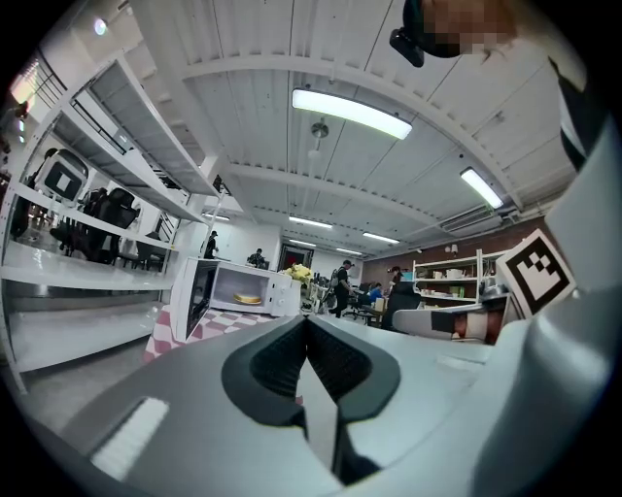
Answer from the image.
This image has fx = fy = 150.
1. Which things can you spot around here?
There are shelves, an open microwave, a checkered cloth, yellow flowers, ceiling lights, black-and-white markers, a gripper and several people.
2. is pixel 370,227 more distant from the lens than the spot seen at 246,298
yes
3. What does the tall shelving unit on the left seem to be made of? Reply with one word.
Metal
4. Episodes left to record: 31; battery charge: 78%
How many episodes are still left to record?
31 episodes
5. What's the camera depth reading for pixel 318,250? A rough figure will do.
5.3 metres
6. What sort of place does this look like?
A large indoor workshop or lab
